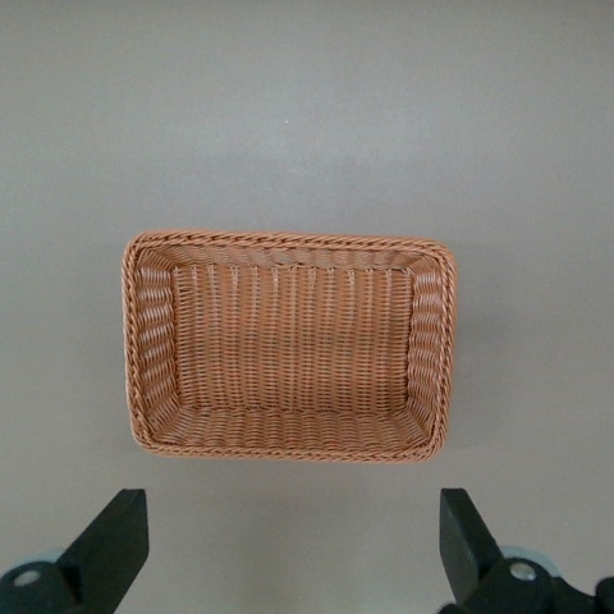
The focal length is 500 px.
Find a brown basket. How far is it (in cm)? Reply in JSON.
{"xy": [278, 346], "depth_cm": 57.5}
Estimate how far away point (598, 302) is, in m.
0.568
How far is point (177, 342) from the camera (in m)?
0.574
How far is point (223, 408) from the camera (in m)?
0.588
